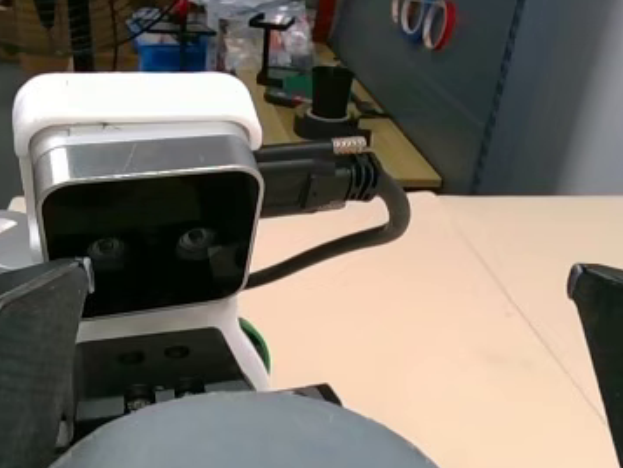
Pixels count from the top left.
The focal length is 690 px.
From the camera's point of view, is the point at x=320, y=185 more than 10in away?
No.
How much farther into the scene does the point at x=60, y=2 lie than the point at x=114, y=282? No need to be exact. Answer in a sentence.
Relative to the camera, the point at x=60, y=2 is deeper than the point at x=114, y=282 by 35in.
Say the depth of the point at x=37, y=243. No need to be exact. Answer in a sentence.
The picture puts the point at x=37, y=243 at a depth of 5in.
How far do you reckon the point at x=320, y=185 is from the point at x=67, y=250? No need to be exact. Answer in a sentence.
A string stretched from the point at x=320, y=185 to the point at x=67, y=250 would measure 3in.
need distance the point at x=65, y=250 to the point at x=60, y=2
No need to be exact. Answer in a sentence.
Taking depth into account, the point at x=65, y=250 and the point at x=60, y=2 are 40in apart.
Tell me the distance from the camera to the point at x=67, y=250. No need to be exact. Answer in a sentence.
Looking through the camera, the point at x=67, y=250 is about 5in away.
Can you tell me whether the point at x=68, y=364 or the point at x=65, y=250 is closer to the camera? Answer in a sentence.
Between the point at x=65, y=250 and the point at x=68, y=364, the nearer to the camera turns out to be the point at x=68, y=364.
